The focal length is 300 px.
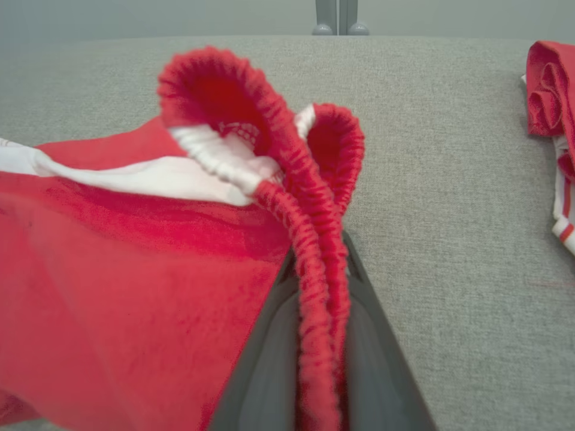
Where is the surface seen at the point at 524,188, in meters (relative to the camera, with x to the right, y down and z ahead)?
(0.136, -0.015, 0.158)

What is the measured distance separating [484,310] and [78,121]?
0.31m

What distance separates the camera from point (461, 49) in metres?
0.25

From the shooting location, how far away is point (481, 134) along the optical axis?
0.601 ft

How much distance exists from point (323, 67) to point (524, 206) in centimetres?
18.4

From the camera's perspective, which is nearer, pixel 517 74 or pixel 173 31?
pixel 517 74

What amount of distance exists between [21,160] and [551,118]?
0.33 m

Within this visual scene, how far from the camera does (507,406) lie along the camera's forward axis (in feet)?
0.37

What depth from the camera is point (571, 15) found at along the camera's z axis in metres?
0.42

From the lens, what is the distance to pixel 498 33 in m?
0.47

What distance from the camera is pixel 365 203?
16.6 centimetres

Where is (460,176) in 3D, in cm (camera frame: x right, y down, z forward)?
(10.3, -2.3, 16.7)

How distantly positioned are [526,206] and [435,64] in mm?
147

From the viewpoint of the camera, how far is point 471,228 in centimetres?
15.0

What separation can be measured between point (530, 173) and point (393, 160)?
8.0cm

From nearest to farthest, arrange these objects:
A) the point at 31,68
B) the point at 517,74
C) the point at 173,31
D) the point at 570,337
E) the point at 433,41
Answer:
the point at 570,337, the point at 517,74, the point at 433,41, the point at 31,68, the point at 173,31

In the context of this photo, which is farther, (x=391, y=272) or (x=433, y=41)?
(x=433, y=41)

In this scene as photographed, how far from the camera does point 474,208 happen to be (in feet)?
0.51

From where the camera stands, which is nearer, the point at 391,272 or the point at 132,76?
the point at 391,272

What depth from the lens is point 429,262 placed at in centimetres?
14.5

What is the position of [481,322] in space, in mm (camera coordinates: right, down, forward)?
(89, 49, 128)

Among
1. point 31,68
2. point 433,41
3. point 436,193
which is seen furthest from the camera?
point 31,68

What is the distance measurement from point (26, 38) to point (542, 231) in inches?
37.86
